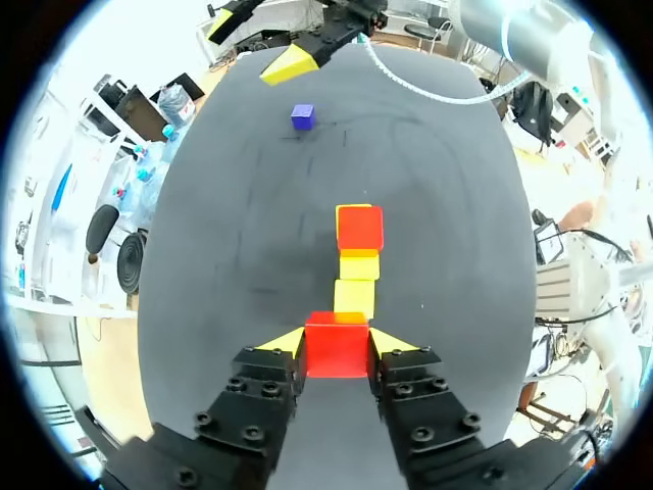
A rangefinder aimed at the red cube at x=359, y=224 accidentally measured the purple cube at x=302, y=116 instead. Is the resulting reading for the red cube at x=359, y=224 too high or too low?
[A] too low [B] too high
[B]
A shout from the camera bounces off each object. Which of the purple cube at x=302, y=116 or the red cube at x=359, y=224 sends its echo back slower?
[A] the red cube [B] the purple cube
[B]
